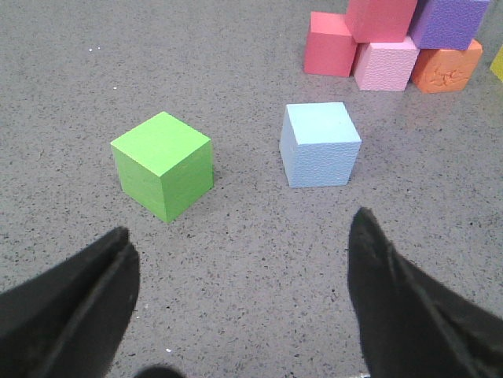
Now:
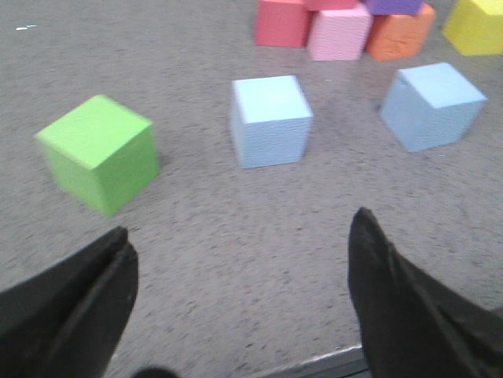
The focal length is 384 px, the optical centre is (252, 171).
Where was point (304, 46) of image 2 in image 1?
[351, 76]
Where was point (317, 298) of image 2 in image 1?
hidden
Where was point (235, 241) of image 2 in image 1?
[283, 255]
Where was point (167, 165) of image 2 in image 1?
[219, 180]
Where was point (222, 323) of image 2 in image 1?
[270, 332]
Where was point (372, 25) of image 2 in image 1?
[419, 58]
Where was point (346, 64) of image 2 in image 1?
[393, 95]
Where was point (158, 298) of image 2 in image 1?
[210, 302]
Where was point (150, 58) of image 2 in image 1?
[206, 81]
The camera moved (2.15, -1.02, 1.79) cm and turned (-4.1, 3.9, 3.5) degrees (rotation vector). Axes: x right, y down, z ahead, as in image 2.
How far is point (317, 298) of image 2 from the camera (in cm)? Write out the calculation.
In image 1: hidden, so can't triangulate
Depth ~ 28.7 cm
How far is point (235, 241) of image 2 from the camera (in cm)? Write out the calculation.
In image 1: (283, 255)
Lens distortion: small
With the camera's turn undone = (283, 255) rotated by (4.1, -3.9, -3.5) degrees = (261, 225)
Parallax in x = 261 - 235 = 26 px
Pixels from centre = 261 - 252 = 9 px
Depth = (focal length * move right - pixels from centre * move ahead) / parallax = (384 * 2.15 - 9 * 1.79) / 26 = (825.6 - 16.11) / 26 = 809.49 / 26 = 31.1 cm
